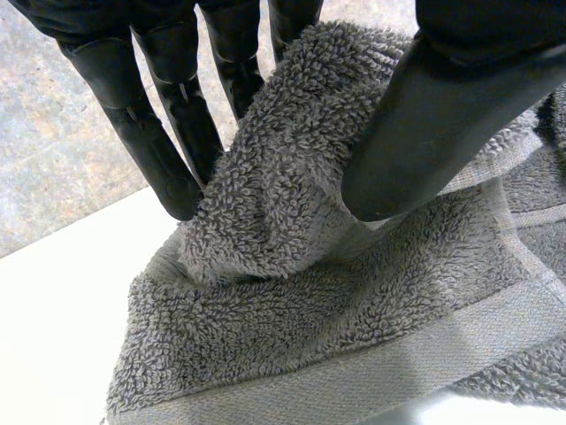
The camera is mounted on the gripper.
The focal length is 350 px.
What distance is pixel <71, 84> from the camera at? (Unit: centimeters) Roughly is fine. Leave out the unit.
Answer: 52
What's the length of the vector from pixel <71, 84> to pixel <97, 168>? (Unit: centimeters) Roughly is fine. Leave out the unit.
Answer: 13
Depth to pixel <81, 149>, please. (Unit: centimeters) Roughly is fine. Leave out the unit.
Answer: 55
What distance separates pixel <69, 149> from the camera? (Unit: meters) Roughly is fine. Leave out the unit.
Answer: 0.54
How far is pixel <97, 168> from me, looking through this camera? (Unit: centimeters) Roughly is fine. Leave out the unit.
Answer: 57
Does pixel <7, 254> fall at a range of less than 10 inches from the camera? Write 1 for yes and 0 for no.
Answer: 0
